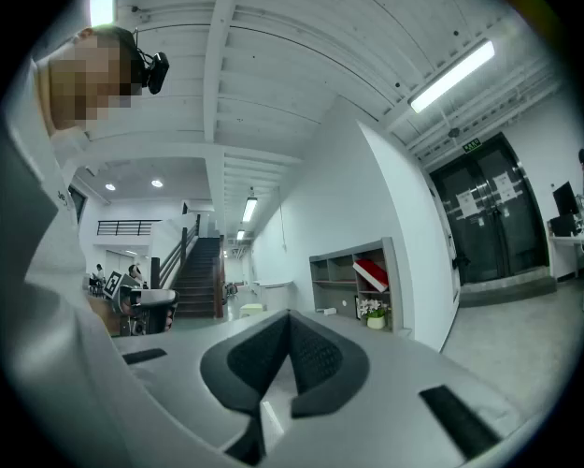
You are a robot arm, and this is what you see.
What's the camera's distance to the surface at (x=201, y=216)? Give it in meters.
approx. 6.43 m
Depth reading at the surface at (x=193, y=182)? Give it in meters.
approx. 4.96 m
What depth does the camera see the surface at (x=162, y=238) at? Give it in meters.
approx. 2.67 m
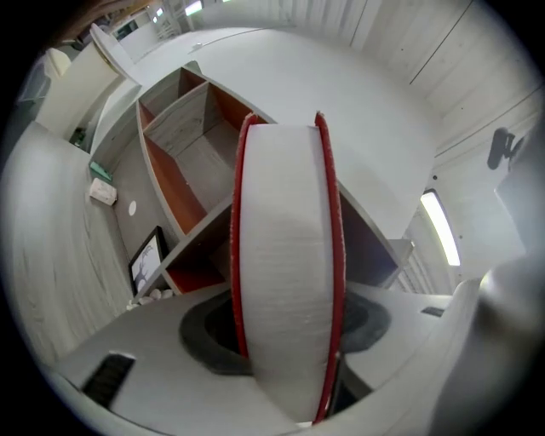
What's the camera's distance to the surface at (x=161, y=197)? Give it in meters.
approx. 0.17 m
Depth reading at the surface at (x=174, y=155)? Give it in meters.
approx. 0.31 m
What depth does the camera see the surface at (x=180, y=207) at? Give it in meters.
approx. 0.20 m
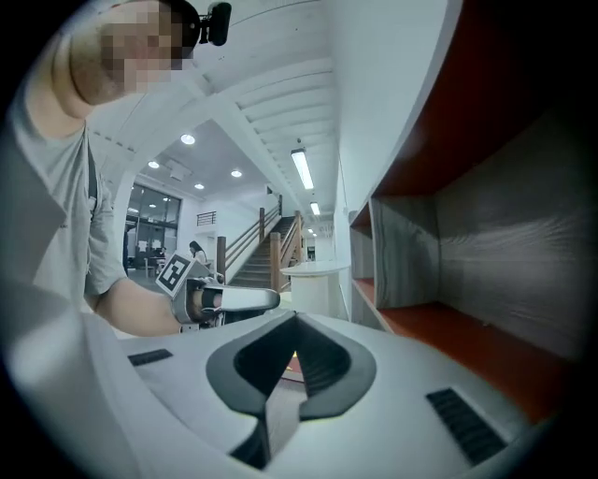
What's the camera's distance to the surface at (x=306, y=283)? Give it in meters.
approx. 0.94 m
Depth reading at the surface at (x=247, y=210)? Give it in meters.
approx. 4.21 m
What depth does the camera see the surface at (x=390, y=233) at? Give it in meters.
approx. 0.22 m
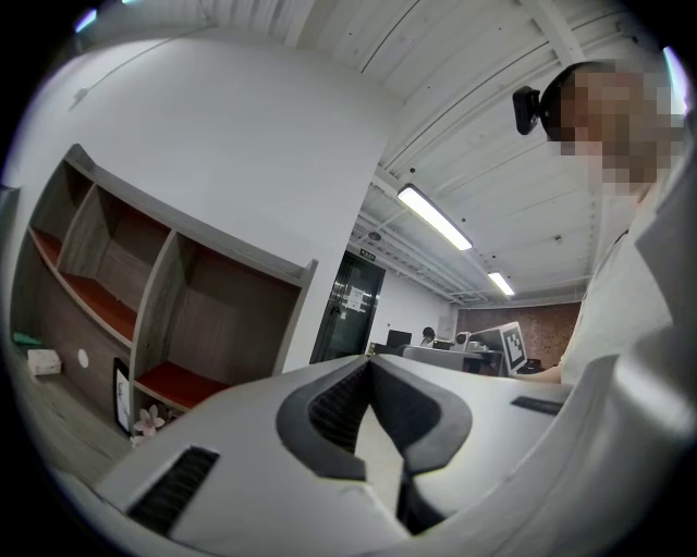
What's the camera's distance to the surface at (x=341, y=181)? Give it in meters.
approx. 0.50 m
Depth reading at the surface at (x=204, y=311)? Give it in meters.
approx. 0.28 m
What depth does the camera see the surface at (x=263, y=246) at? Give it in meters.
approx. 0.36 m
